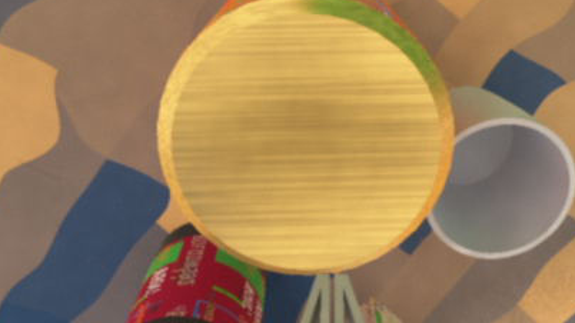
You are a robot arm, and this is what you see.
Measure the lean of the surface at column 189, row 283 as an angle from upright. Approx. 0°.
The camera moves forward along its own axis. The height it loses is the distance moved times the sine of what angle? Approx. 69°.
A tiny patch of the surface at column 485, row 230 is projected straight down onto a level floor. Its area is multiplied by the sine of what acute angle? Approx. 3°.
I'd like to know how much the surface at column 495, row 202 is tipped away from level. Approx. 85°.
